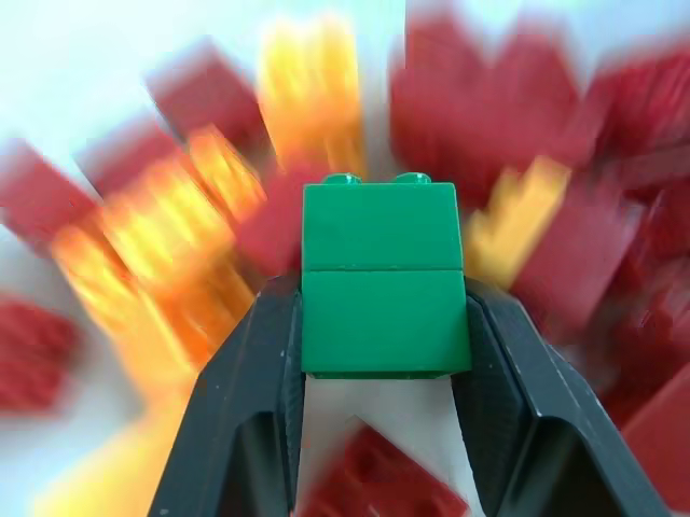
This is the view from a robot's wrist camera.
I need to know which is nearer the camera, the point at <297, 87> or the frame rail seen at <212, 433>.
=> not found
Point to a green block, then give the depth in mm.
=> <385, 280>, 81 mm
